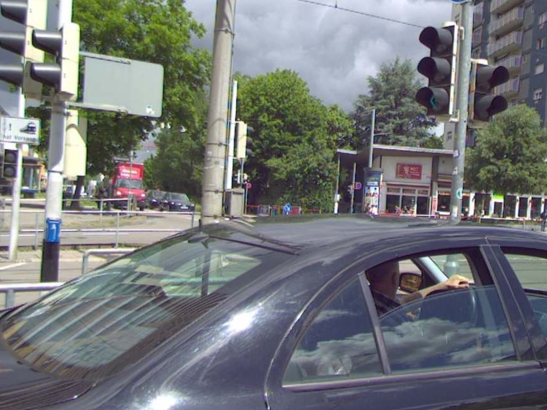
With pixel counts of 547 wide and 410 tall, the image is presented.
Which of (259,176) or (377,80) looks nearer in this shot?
(259,176)

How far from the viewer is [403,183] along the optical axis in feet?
185

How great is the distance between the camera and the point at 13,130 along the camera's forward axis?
12.4 m

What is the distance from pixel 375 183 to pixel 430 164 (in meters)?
9.90

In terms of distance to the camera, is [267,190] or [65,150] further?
[267,190]

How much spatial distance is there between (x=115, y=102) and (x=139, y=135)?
79.7 ft

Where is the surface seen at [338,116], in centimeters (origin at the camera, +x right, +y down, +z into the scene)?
(840, -1084, 7908)

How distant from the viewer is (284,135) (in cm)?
5969

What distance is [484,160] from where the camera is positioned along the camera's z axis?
46.6 m

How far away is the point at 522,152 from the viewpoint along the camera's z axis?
148 ft

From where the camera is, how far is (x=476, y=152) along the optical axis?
47.2 m

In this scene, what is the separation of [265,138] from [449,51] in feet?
178

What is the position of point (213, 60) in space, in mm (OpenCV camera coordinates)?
(-956, -2272, 10182)

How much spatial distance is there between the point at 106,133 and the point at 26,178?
58.9ft

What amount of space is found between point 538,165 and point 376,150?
1550 centimetres

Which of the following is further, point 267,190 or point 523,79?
point 523,79

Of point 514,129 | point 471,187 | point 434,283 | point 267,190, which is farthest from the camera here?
point 267,190

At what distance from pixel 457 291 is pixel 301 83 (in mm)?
60968

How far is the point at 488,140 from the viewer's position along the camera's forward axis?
46677 millimetres

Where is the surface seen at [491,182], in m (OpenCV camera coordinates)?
(16.81, -1.62, 46.97)

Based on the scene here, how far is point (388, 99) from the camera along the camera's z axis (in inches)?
2977

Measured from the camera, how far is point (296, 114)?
6077 centimetres

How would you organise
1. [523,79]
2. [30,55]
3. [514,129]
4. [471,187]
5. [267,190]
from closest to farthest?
1. [30,55]
2. [514,129]
3. [471,187]
4. [267,190]
5. [523,79]
